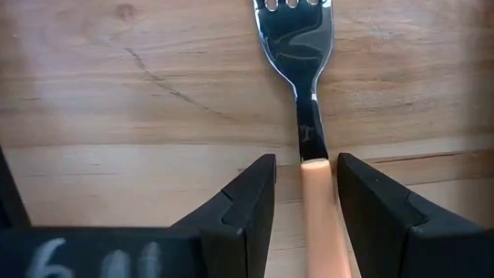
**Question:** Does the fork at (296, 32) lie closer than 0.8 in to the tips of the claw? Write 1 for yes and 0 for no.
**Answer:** 0

